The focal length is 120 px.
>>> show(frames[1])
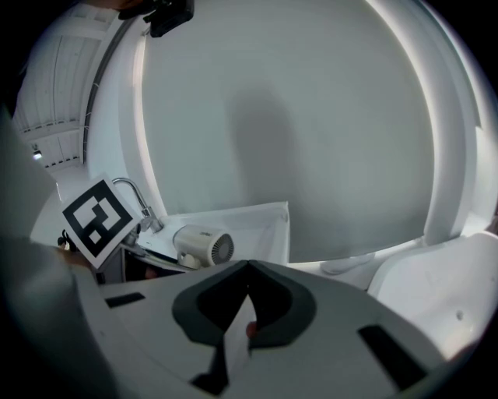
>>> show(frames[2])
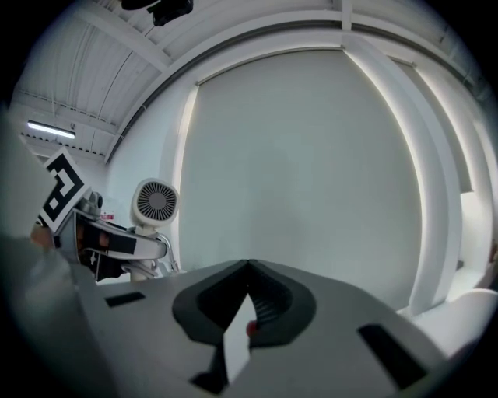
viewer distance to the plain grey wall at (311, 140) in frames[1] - 33.1 cm
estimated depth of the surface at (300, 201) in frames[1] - 40.9 cm
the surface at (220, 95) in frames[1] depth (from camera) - 35.0 cm
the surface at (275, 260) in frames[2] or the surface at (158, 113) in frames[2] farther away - the surface at (158, 113) in frames[2]
